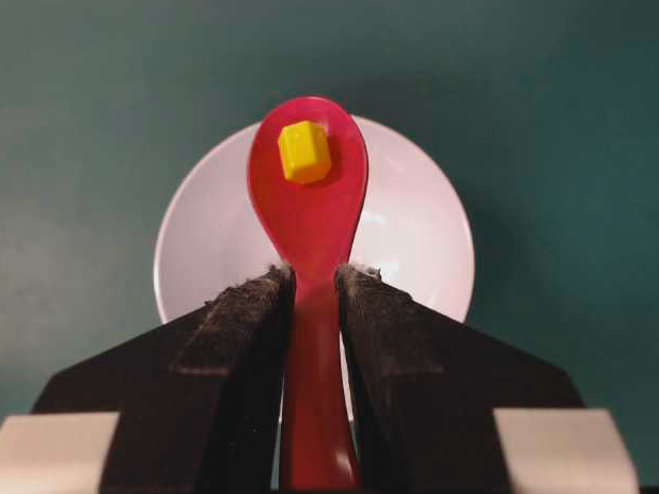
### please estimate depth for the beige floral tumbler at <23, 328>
I can't tell, because I don't see any beige floral tumbler.

